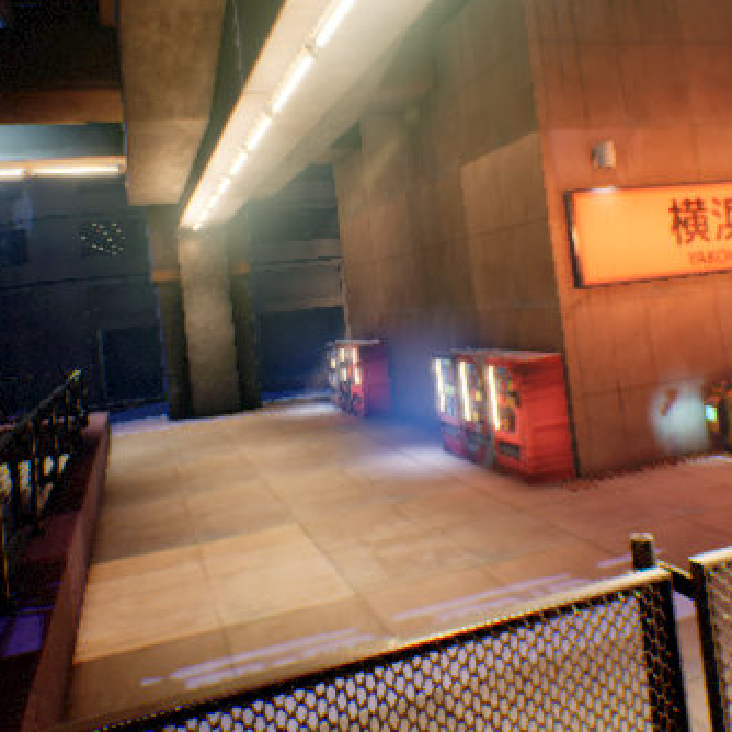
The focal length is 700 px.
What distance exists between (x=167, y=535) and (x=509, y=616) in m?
9.56

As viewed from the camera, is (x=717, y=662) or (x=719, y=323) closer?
(x=717, y=662)

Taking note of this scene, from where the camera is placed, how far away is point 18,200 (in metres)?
31.9

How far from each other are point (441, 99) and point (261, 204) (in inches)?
835

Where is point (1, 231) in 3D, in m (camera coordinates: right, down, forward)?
(-17.40, -6.53, 32.45)

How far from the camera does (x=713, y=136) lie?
1256cm

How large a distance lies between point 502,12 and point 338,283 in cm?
2510

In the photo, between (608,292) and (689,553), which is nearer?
(689,553)

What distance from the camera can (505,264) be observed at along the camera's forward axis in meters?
13.1

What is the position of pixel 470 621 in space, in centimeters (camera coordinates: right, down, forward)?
(35, 83, 252)

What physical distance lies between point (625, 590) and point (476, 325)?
39.6 feet

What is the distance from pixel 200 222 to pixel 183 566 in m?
12.8

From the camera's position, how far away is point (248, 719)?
20.3 ft

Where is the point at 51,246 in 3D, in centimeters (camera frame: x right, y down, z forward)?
(-1449, -561, 3152)

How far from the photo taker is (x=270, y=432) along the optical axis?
19204mm

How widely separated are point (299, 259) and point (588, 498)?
26.3 m

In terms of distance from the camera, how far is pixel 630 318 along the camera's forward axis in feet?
39.9

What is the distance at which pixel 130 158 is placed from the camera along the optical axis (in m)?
14.5

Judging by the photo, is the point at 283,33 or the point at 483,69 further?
the point at 483,69

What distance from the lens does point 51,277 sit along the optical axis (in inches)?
1245

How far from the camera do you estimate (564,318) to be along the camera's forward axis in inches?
463

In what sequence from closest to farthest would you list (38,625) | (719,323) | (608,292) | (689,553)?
1. (38,625)
2. (689,553)
3. (608,292)
4. (719,323)

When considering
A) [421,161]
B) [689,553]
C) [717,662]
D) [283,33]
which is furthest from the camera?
[421,161]
